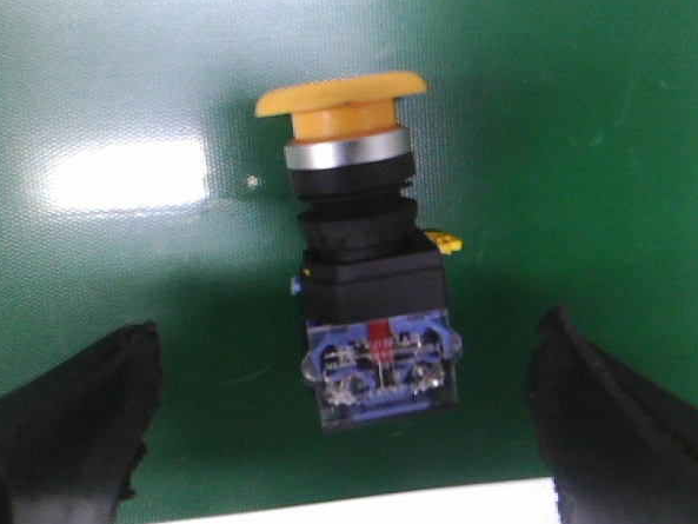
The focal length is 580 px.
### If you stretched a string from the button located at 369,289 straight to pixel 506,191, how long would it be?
0.063 m

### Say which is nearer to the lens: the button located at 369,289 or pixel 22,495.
pixel 22,495

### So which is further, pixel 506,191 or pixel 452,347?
pixel 506,191

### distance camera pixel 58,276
0.152 m

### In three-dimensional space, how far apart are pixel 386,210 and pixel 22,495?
0.074 m

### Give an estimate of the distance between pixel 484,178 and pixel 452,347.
0.057 m

